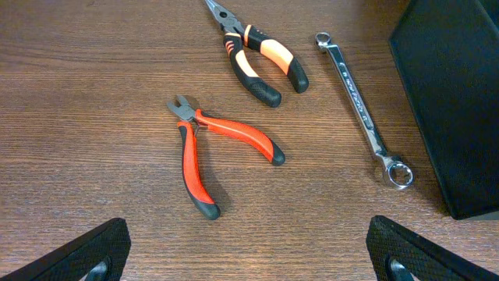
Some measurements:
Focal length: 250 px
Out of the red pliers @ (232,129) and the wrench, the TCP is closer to the red pliers.
